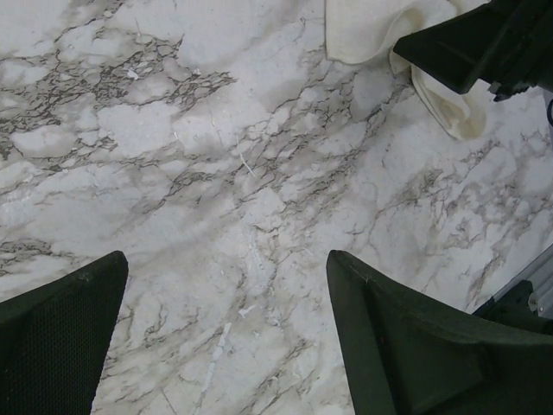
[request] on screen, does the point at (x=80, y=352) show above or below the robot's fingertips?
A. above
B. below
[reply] B
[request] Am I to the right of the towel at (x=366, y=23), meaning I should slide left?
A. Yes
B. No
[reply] B
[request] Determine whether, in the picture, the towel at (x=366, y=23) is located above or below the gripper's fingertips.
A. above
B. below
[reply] A
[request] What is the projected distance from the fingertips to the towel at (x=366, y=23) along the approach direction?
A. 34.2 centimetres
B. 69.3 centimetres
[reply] A
